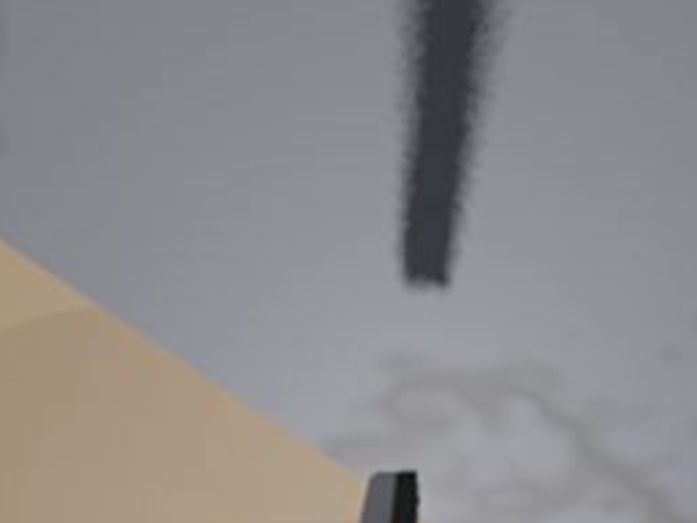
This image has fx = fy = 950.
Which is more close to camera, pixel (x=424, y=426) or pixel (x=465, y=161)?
Pixel (x=465, y=161).
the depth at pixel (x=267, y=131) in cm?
Around 11 cm.
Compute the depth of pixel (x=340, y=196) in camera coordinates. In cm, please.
Around 11 cm.
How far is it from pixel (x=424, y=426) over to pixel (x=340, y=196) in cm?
Around 4 cm.
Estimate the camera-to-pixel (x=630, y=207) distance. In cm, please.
Around 11 cm.
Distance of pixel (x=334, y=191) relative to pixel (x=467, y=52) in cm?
Around 2 cm.
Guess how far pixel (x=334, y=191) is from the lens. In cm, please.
Around 11 cm.
